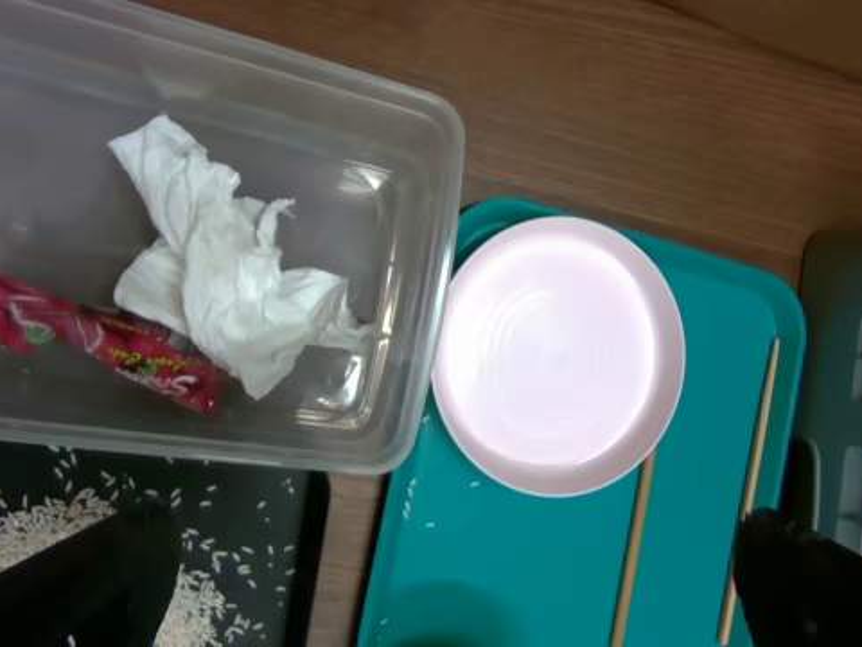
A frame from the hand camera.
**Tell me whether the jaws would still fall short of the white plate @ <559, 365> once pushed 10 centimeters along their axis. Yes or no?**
yes

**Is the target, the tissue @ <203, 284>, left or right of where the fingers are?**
My answer: left.

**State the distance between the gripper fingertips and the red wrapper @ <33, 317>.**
I'd put it at 30.5 centimeters.

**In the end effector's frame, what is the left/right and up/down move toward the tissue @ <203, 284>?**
To line the gripper up with the tissue @ <203, 284> in its own frame, it should move 13.3 centimeters left and 4.1 centimeters down.

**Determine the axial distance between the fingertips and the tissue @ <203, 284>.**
The tissue @ <203, 284> is 20.8 centimeters ahead.

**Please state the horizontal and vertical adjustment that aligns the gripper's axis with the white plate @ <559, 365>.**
The gripper should go 6.8 centimeters right and 13.2 centimeters down.

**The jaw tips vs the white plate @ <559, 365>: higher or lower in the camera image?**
In the camera image, the jaw tips appear lower than the white plate @ <559, 365>.

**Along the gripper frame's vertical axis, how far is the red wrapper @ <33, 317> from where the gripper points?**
The TCP, moving up or down in the tool frame to center on the red wrapper @ <33, 317>, needs to go 5.6 centimeters down.

